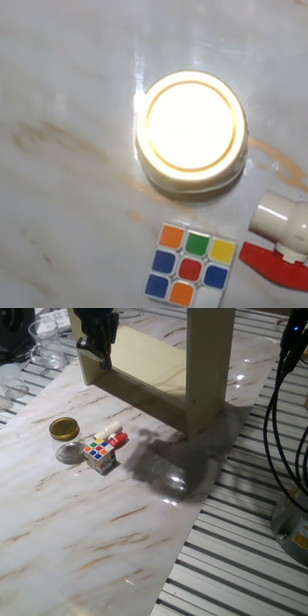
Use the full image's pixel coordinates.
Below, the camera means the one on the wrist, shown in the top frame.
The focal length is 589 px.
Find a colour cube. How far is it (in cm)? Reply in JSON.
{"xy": [191, 266], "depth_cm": 41.4}
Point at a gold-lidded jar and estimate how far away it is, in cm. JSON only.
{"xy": [191, 131], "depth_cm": 37.9}
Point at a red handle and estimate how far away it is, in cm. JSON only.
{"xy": [286, 269], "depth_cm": 45.7}
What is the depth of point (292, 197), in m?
0.467
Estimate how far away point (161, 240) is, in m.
0.413
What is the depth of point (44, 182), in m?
0.463
